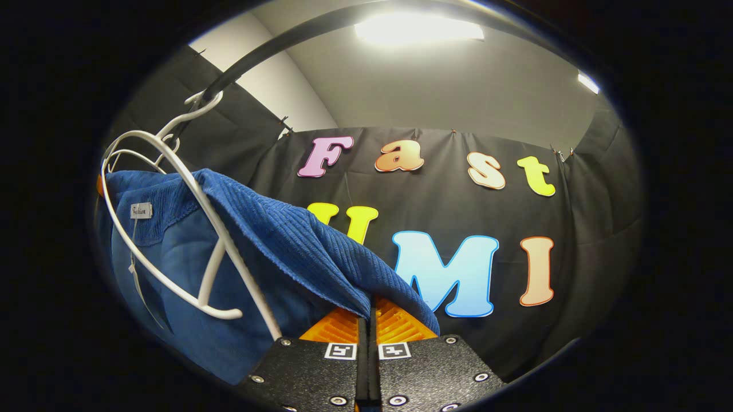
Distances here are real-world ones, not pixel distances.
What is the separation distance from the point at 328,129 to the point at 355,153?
0.368 metres

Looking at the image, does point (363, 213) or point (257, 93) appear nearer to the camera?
point (363, 213)

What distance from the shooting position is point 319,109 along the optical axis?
1870 mm

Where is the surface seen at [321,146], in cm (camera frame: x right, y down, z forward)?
(-28.7, -44.7, 105.1)

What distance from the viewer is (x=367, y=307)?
0.349ft

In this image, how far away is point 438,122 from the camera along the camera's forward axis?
1.947 metres

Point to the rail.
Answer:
(269, 48)

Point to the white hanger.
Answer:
(183, 194)

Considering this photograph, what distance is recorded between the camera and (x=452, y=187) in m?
0.738

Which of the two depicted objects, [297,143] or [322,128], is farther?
[322,128]

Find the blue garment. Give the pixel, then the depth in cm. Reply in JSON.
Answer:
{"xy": [286, 243], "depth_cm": 10.4}

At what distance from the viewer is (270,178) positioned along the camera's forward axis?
97.4 cm

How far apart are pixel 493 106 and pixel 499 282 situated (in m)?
2.056

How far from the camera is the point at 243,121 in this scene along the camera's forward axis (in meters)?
0.884

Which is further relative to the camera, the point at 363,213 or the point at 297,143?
the point at 297,143

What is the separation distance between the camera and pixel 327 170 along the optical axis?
973mm

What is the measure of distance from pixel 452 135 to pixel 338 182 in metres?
0.694

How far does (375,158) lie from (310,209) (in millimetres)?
448

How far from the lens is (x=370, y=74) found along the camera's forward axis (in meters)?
1.435

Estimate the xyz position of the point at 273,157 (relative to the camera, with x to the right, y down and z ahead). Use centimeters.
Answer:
(-62.2, -39.5, 105.3)
